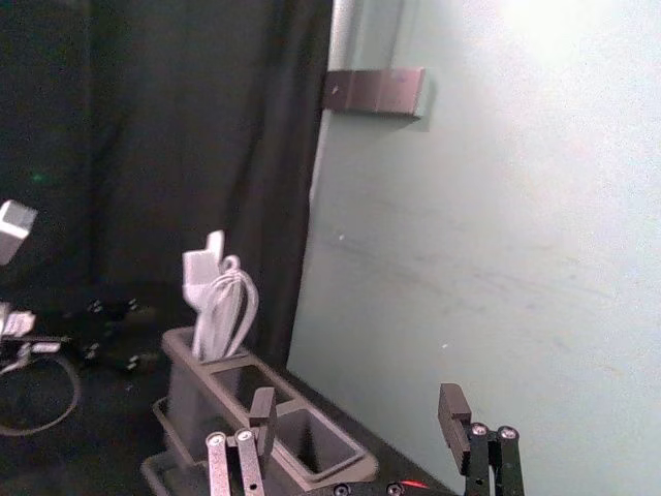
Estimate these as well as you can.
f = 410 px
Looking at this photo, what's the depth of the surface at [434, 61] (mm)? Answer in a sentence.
As far as I can tell, the surface at [434, 61] is 800 mm from the camera.
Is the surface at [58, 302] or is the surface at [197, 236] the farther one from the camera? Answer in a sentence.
Between the surface at [58, 302] and the surface at [197, 236], the more distant from the lens is the surface at [197, 236].
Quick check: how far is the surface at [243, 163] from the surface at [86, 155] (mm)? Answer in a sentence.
A string stretched from the surface at [243, 163] to the surface at [86, 155] would measure 323 mm.
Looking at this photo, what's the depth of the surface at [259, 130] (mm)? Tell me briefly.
The surface at [259, 130] is at a depth of 954 mm.
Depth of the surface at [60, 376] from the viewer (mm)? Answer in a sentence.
The camera is separated from the surface at [60, 376] by 543 mm.
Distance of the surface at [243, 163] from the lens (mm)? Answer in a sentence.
Looking through the camera, the surface at [243, 163] is about 958 mm away.
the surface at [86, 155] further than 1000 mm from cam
No
